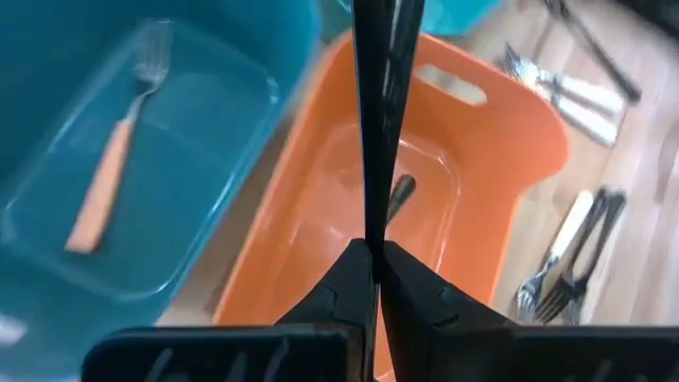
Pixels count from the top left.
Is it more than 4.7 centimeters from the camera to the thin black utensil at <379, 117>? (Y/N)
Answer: Y.
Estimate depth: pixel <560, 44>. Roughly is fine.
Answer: The camera is 41 centimeters from pixel <560, 44>.
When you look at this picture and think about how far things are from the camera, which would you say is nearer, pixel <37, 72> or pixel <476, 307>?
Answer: Pixel <476, 307> sits closer.
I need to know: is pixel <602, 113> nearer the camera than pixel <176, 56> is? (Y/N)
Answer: N.
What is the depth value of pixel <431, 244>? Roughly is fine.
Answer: Close to 33 centimeters.
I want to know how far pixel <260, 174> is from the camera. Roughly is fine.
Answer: 31 centimeters, roughly.
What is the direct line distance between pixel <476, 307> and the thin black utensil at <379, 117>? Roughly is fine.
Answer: Looks like 5 centimeters.
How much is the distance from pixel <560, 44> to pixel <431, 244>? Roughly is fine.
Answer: Approximately 30 centimeters.
